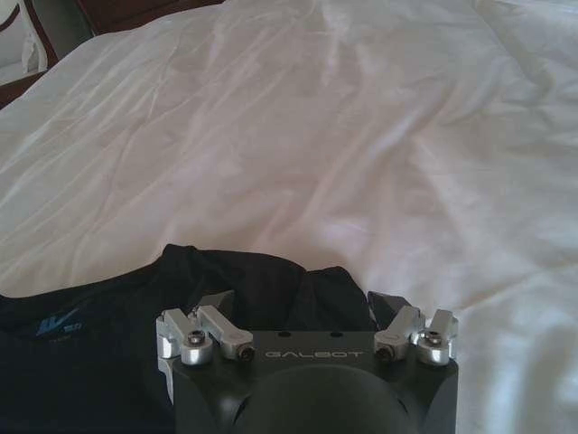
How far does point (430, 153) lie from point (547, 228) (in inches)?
5.39

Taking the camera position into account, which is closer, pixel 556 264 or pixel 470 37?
pixel 556 264

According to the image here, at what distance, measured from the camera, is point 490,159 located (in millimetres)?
324

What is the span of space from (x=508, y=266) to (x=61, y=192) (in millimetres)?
546

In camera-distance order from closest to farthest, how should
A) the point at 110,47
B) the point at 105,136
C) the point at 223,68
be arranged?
the point at 105,136
the point at 223,68
the point at 110,47

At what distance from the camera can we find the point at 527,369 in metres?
0.21

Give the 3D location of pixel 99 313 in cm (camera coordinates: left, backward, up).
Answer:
(15.1, -28.7, -7.6)

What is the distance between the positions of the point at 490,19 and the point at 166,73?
2.023 ft

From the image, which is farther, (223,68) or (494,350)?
(223,68)

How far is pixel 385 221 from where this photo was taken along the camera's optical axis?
0.32m

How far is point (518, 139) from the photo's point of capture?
0.33m

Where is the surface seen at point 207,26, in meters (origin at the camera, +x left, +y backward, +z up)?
(0.222, -1.002, 0.550)

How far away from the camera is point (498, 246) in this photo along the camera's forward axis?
262 mm

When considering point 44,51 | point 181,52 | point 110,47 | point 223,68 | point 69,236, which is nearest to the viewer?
point 69,236

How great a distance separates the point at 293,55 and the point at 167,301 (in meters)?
0.53

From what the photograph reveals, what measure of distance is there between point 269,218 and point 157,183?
0.18 meters

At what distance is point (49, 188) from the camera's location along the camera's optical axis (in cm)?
52.1

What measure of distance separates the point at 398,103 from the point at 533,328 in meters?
0.31

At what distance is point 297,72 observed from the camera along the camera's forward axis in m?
0.59

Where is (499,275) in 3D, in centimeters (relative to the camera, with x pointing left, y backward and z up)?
(-15.2, -24.9, -3.9)

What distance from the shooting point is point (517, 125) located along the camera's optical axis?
346 millimetres

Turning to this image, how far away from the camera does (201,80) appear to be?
69.4cm

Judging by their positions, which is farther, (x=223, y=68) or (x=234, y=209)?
(x=223, y=68)
